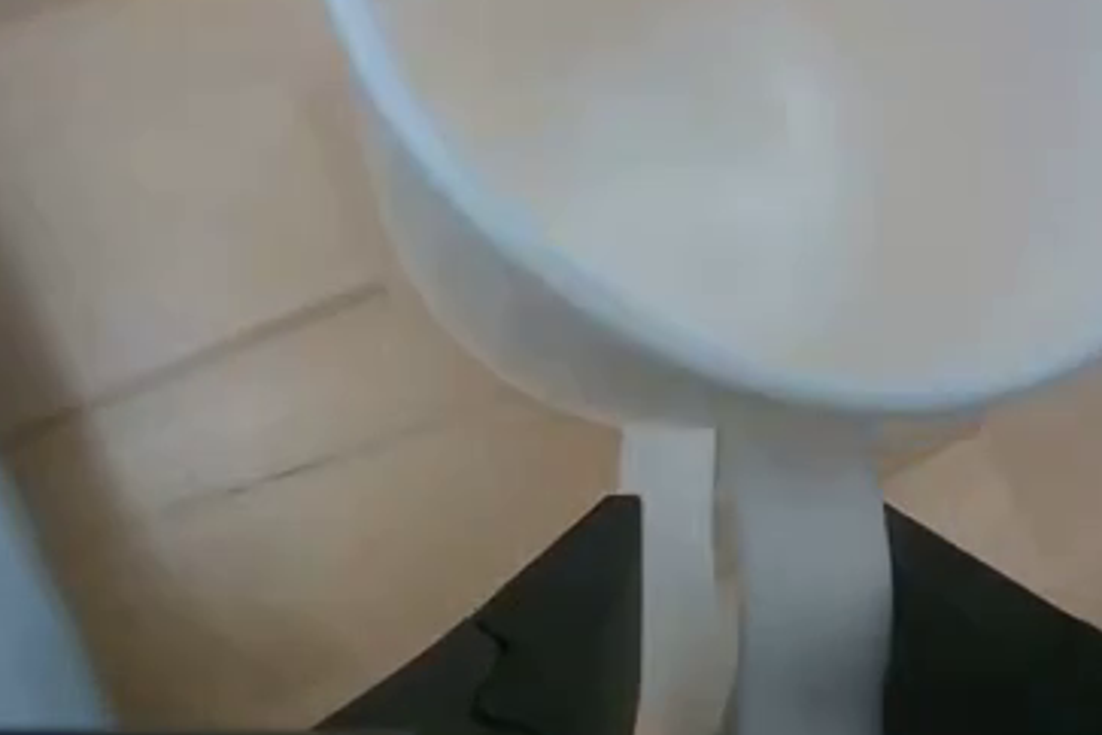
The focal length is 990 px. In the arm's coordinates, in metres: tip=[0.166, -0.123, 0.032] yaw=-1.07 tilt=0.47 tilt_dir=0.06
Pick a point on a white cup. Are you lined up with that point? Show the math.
White cup: pixel (809, 98)
Where the gripper would land: (740, 529)
Gap right in the image ≈ 0.017 m
Gap up in the image ≈ 0.057 m
Image right, in the arm's axes = (cos(yaw), sin(yaw)) = (cos(-1.07), sin(-1.07)) = (0.480, -0.877)
Image up, in the arm's axes = (-sin(yaw), cos(yaw)) = (0.877, 0.480)
Move = gap right × image right + gap up × image up = 0.017 × (0.480, -0.877) + 0.057 × (0.877, 0.480) = (0.058, 0.012) m
Goal = tip + move = (0.166, -0.123) + (0.058, 0.012) = (0.224, -0.111) m
Distance to move = √(0.058² + 0.012²) = 0.059 m
Lined up (within 0.02 m)? 0.059 ≥ 0.02, so no
